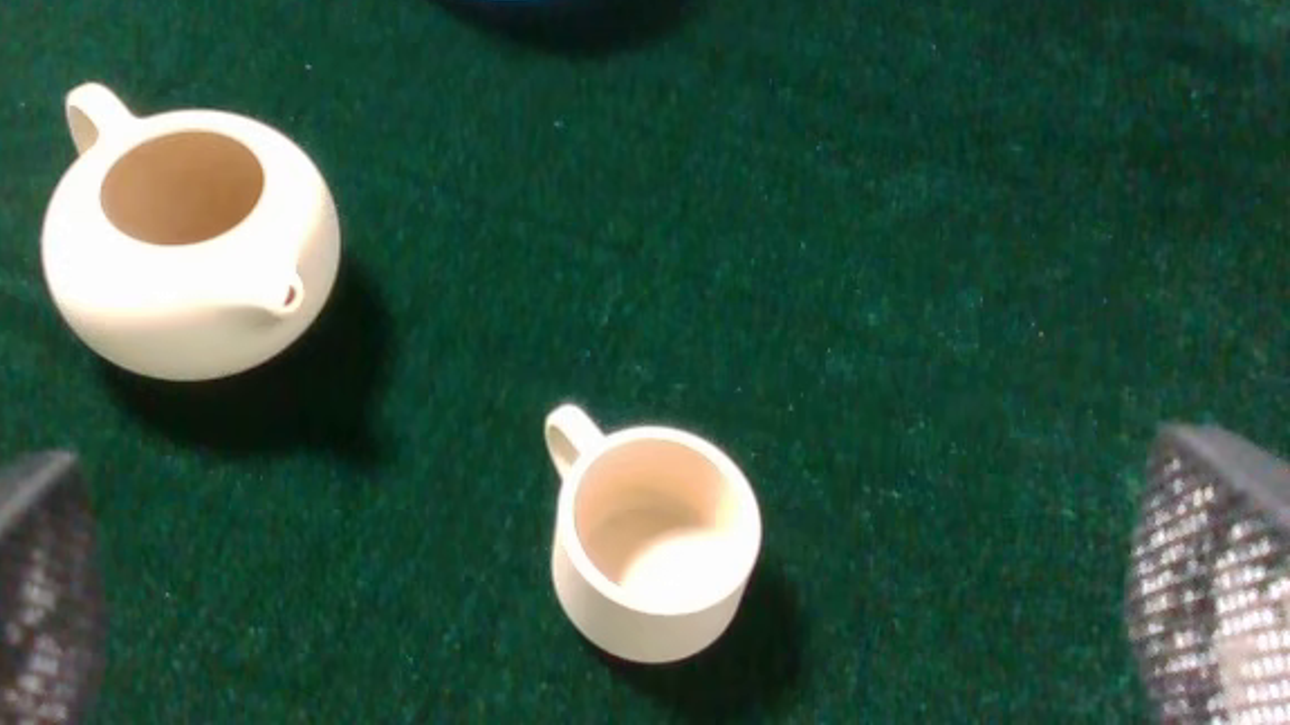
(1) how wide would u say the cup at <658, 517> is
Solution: 5.6 centimeters
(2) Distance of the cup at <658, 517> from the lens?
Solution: 41.2 centimeters
